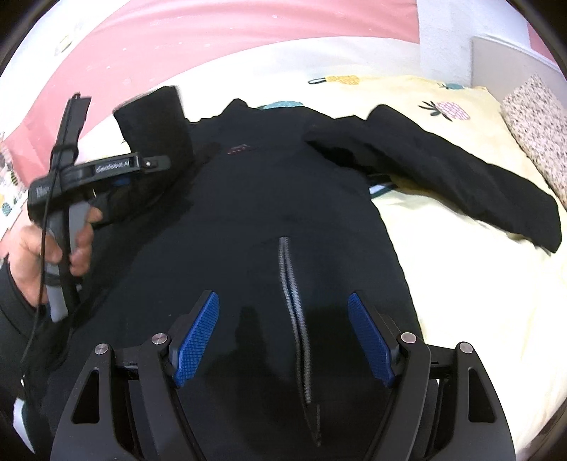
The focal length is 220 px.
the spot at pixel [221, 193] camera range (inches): 10
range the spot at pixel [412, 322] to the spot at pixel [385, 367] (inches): 3
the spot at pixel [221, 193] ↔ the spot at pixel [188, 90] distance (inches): 27
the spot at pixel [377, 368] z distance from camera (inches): 3
